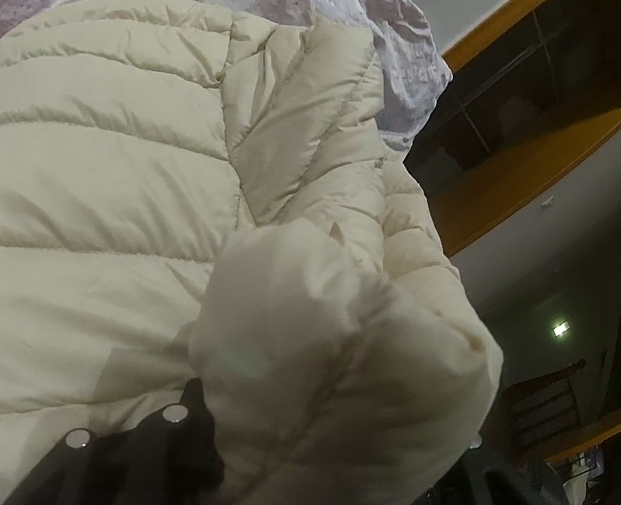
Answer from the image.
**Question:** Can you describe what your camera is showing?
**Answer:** A cream quilted puffer garment fills most of the tilted view, with black gripper parts at the bottom edge, a pale patterned cloth behind it and a dim room with wooden trim to the right.

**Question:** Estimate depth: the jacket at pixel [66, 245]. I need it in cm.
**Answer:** 10.3 cm

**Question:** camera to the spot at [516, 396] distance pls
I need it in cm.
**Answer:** 339.5 cm

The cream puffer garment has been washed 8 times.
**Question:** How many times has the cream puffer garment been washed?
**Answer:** 8 times.

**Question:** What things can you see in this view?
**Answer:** I can see a cream quilted puffer jacket, a pale patterned cloth, black gripper parts, a wooden-edged surface or frame, and a small bright light in the background.

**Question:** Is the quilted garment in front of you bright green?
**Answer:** No, it's cream.

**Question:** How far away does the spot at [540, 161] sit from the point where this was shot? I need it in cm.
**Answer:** 118.1 cm

